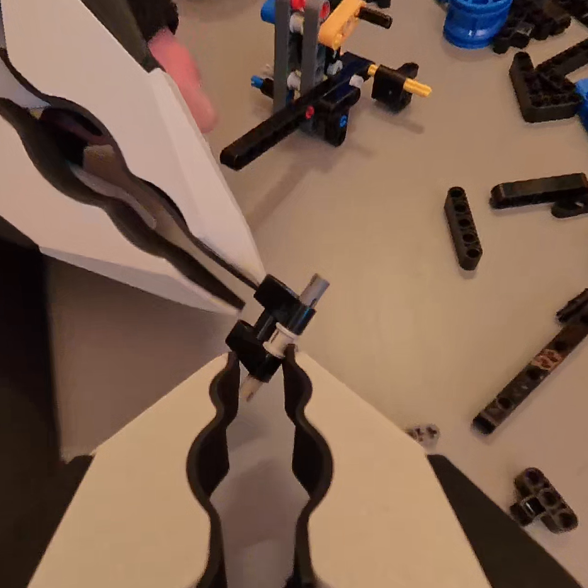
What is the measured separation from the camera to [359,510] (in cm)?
7.7

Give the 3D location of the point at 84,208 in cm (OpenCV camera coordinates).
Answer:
(-6.2, -2.3, 15.5)

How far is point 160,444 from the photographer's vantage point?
90mm

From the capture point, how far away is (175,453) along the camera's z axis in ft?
0.289

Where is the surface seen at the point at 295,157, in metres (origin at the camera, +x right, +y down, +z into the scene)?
(-0.001, -0.062, 0.274)

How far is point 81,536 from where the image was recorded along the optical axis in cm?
6.9

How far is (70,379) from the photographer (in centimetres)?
21.0

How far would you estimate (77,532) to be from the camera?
6.9 cm

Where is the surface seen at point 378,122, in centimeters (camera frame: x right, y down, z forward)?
(4.0, -7.9, 28.2)

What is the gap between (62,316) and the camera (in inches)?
9.03

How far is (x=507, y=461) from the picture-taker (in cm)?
17.9

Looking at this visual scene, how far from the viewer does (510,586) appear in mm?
65
